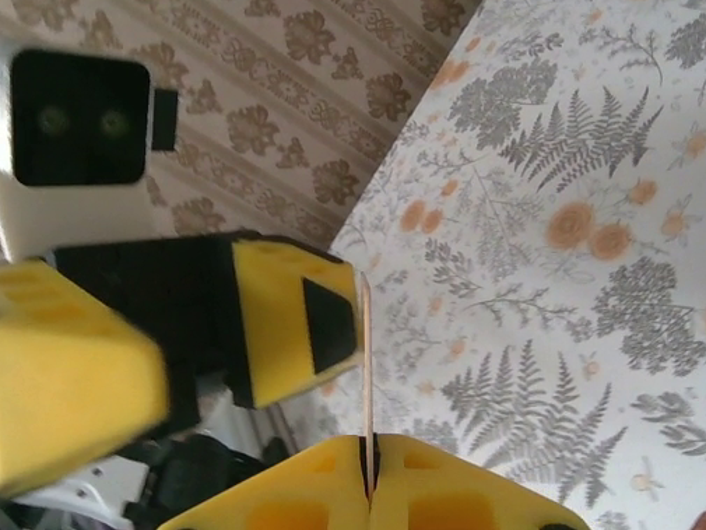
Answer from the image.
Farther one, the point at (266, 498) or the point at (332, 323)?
point at (332, 323)

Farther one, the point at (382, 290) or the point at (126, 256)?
point at (382, 290)

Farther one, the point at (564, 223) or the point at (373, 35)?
point at (373, 35)

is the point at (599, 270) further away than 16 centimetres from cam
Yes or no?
Yes.

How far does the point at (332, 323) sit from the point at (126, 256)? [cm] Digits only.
7.8

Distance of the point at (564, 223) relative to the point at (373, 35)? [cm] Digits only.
44.5

